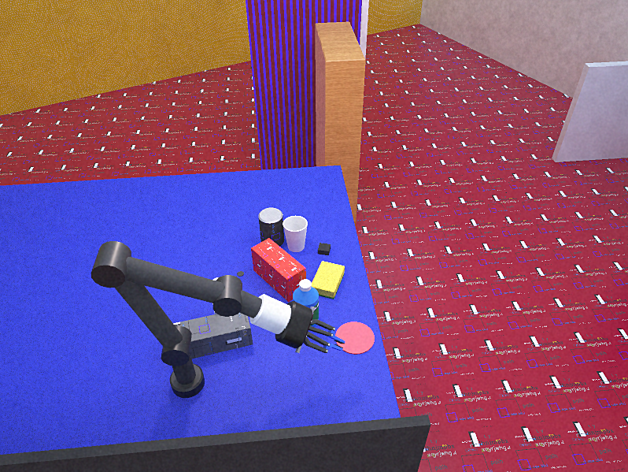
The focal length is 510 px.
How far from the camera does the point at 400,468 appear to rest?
1.060 metres

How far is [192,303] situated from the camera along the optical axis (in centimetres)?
142.2

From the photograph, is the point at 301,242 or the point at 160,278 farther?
the point at 301,242

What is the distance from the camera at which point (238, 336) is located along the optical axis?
1279 millimetres

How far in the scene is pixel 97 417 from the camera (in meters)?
1.168

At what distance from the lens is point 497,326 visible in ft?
7.520

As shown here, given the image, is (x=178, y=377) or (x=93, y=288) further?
(x=93, y=288)

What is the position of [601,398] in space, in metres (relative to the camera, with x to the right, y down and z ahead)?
(1.144, 0.645, 2.020)

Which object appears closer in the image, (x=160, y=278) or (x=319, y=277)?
(x=160, y=278)

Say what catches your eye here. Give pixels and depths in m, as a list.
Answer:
- coaster (356,337): 1.325 m
- cup (295,237): 1.525 m
- can (271,225): 1.524 m
- box (278,268): 1.393 m

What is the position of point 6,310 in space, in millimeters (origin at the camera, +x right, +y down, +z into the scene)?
(-854, 206, 1411)

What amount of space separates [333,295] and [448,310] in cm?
112.1

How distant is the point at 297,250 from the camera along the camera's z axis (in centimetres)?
157.2

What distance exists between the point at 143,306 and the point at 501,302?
1863mm

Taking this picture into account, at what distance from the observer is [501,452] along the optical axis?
1859mm

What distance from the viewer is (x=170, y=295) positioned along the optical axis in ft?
4.742

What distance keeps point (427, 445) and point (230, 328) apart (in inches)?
40.72

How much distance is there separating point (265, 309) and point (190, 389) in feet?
0.971
